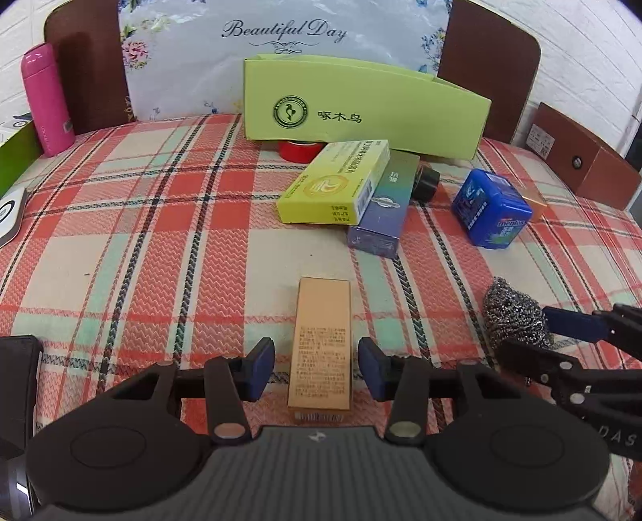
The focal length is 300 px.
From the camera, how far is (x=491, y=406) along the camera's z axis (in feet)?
0.204

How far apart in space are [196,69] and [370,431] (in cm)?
46.5

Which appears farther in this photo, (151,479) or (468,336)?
(468,336)

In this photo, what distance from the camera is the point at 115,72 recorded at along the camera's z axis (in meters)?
0.297

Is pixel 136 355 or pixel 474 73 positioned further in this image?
pixel 474 73

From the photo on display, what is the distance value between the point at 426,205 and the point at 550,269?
158mm

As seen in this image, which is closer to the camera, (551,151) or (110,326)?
(110,326)

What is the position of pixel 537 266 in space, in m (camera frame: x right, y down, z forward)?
(0.228, -0.005, 0.248)

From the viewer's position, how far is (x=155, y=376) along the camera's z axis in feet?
0.278

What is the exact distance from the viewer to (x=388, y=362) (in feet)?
0.358

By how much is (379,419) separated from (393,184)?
0.192 m

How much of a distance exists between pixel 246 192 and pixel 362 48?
11.51 inches

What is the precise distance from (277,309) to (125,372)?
107mm

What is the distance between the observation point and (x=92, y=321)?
16.2 centimetres

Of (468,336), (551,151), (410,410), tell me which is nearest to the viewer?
(410,410)

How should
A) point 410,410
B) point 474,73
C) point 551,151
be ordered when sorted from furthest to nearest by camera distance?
point 551,151 → point 474,73 → point 410,410

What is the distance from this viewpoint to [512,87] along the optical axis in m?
0.376

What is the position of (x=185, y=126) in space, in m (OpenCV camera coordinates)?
(-0.178, -0.197, 0.344)

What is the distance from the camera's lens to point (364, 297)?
0.200m

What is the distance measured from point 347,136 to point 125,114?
0.362 meters

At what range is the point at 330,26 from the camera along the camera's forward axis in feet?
1.017

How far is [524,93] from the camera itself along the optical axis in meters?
0.382

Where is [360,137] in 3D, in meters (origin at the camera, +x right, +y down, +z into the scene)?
(0.047, -0.143, 0.295)
